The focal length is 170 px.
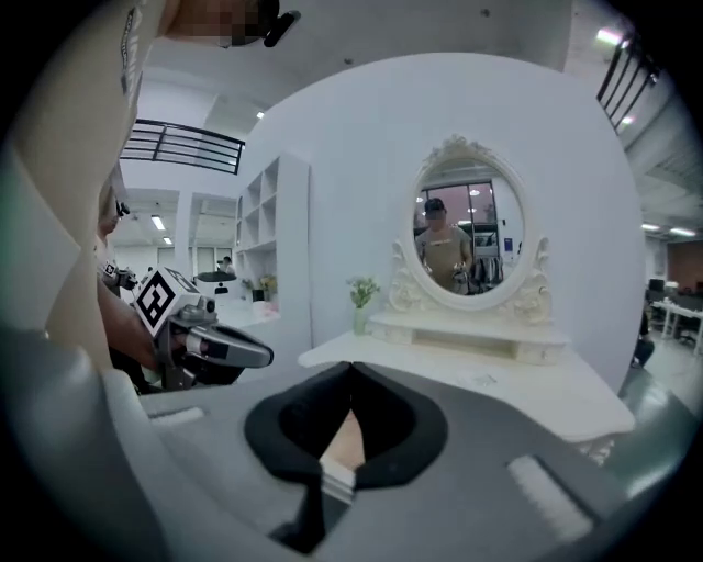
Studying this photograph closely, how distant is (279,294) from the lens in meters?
1.049

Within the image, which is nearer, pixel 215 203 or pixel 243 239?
pixel 243 239

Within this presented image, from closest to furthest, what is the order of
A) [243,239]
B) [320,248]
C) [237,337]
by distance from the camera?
1. [237,337]
2. [320,248]
3. [243,239]

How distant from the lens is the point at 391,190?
0.773m

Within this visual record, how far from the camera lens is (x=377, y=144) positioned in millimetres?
795

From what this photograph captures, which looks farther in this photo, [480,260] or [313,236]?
[313,236]

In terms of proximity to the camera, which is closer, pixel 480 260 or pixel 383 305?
pixel 480 260

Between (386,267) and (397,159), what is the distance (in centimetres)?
57.0

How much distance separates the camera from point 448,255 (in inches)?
25.87

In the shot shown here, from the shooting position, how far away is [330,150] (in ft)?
3.384

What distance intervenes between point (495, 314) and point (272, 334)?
120.5cm

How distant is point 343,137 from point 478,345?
1.432 metres

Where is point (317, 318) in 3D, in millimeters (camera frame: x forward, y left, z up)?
(1203, 256, -285)

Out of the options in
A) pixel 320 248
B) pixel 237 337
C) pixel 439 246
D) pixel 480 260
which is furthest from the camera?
pixel 320 248

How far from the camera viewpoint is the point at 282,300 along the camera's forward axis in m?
1.068

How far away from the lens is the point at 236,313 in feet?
3.615

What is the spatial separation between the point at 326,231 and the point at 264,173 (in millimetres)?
773

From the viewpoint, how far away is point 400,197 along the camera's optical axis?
2.456ft

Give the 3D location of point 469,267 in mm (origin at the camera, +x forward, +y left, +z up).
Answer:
(610, -487, 55)

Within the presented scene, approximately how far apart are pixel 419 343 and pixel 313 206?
111.5 cm

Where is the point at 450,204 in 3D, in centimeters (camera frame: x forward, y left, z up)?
(63.2, -43.2, 33.4)

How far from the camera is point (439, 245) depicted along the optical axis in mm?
676

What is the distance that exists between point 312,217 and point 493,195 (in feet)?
3.615
